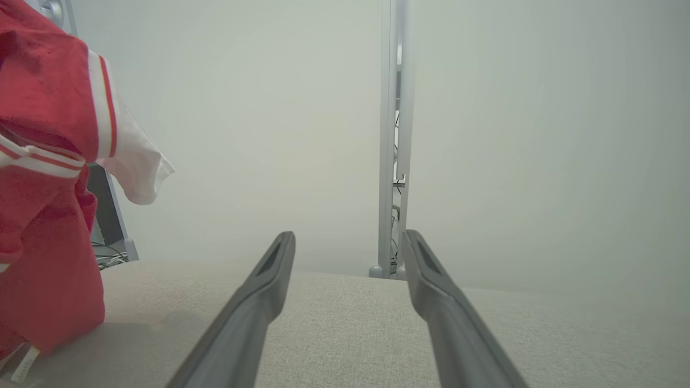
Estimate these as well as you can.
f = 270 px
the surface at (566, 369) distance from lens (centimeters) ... 25.6
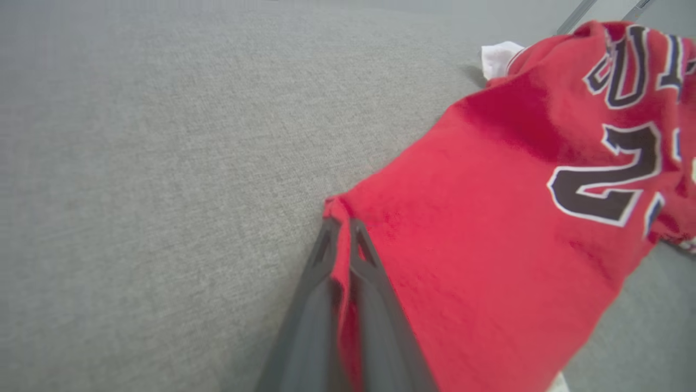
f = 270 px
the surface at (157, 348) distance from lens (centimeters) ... 7.3
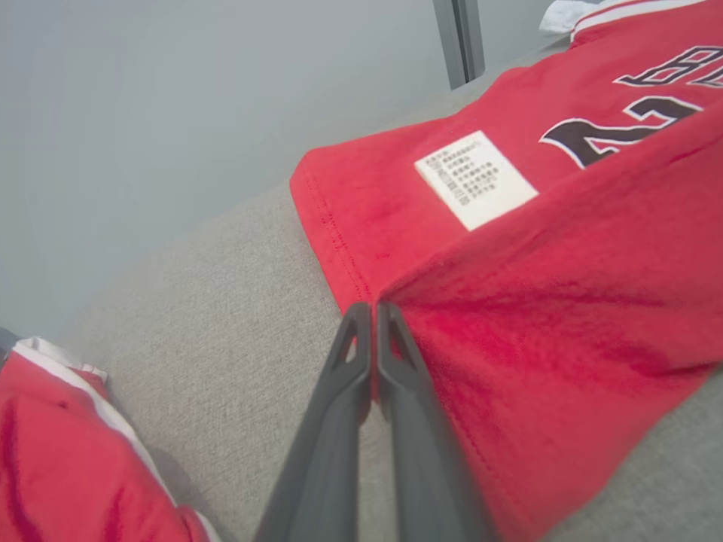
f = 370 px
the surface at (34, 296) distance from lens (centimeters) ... 66.0
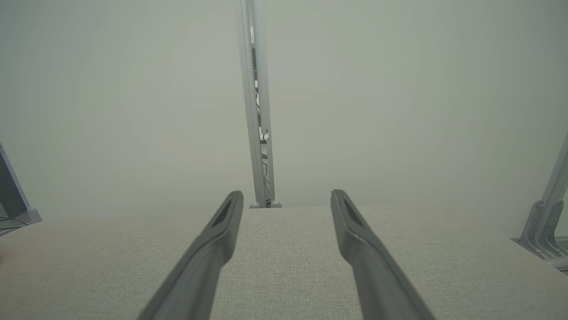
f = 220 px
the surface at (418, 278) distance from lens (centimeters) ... 26.9
